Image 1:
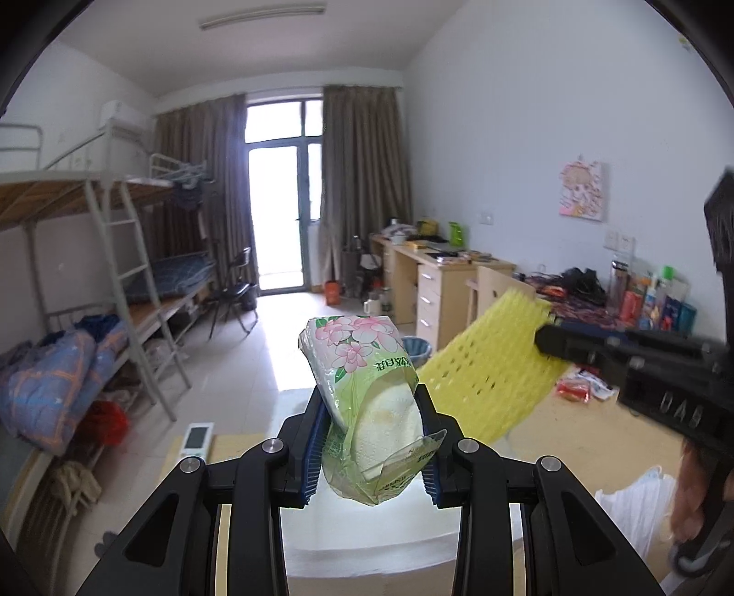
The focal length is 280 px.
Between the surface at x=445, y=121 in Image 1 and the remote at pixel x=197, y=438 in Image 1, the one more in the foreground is the remote at pixel x=197, y=438 in Image 1.
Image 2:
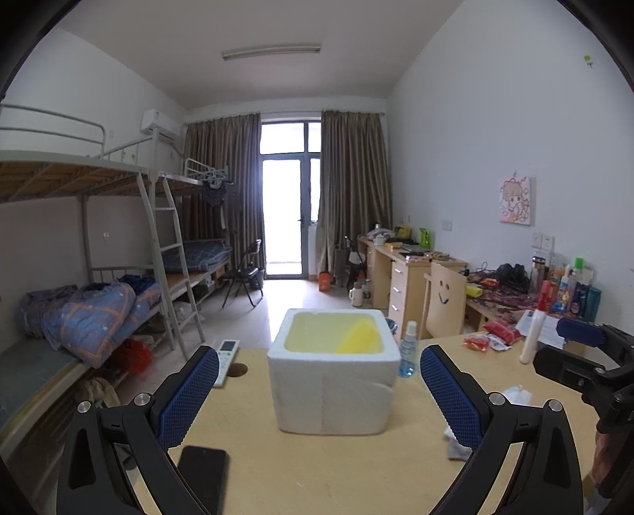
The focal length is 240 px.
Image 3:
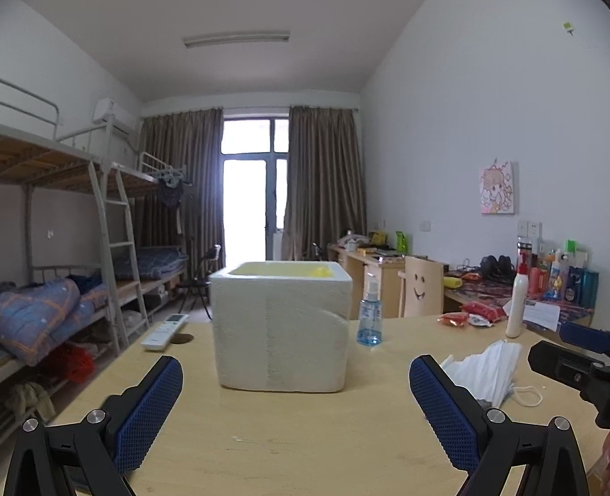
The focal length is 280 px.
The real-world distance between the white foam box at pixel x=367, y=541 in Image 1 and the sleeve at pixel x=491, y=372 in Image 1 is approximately 22 centimeters.
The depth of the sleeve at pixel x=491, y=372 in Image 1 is 14 centimeters.
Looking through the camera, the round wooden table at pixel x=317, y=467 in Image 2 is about 28 centimeters away.
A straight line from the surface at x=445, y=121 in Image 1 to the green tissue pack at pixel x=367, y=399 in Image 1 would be 287 centimeters long.
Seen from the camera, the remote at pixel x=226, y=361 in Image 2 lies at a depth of 51 centimeters.
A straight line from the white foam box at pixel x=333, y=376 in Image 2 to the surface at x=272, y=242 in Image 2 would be 371 centimeters long.
